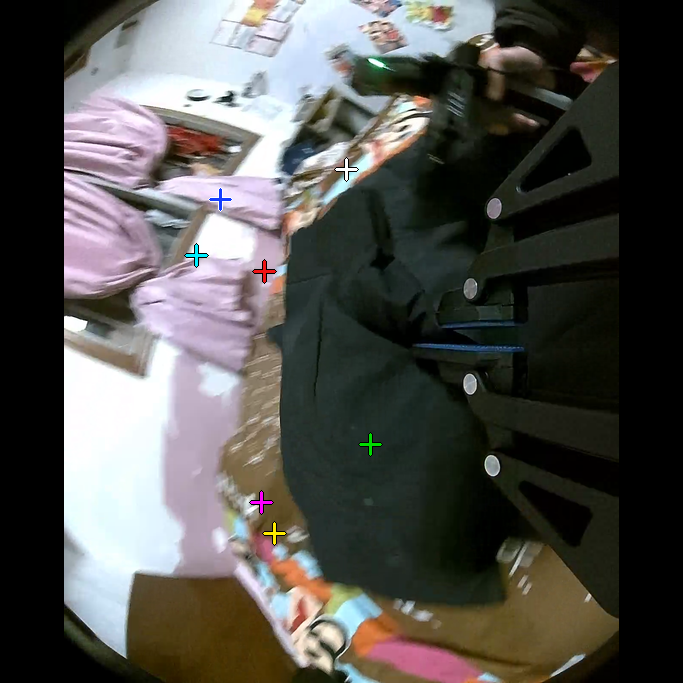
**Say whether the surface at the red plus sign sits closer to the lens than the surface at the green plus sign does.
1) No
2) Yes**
1

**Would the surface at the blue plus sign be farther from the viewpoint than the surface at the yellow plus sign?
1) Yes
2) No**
1

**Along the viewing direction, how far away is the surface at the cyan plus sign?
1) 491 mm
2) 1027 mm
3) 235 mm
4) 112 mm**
2

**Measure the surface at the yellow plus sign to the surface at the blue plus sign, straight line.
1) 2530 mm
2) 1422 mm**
2

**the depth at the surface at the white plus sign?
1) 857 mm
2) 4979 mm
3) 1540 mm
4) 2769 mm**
1

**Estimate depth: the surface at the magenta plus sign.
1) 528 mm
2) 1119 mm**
1

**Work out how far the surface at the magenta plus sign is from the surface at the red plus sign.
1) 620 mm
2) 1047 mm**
2

